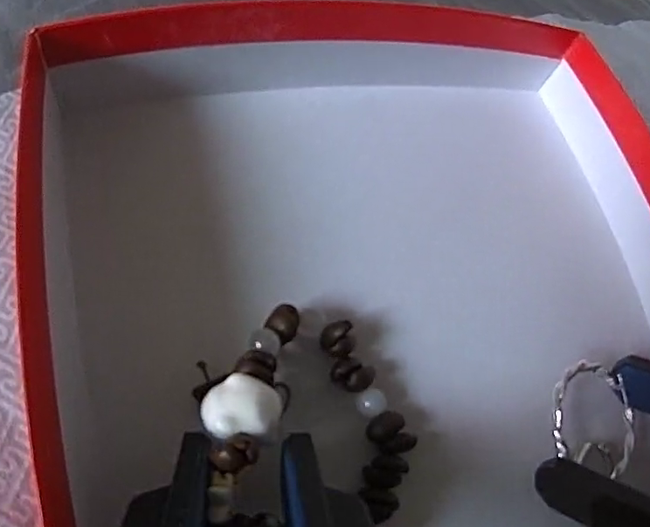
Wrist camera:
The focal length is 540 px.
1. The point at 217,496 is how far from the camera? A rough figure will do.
10 cm
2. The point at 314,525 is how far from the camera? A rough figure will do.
8 cm
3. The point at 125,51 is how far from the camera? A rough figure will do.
14 cm
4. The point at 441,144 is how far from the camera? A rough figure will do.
19 cm
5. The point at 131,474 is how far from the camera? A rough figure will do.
11 cm
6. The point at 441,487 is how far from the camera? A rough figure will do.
13 cm
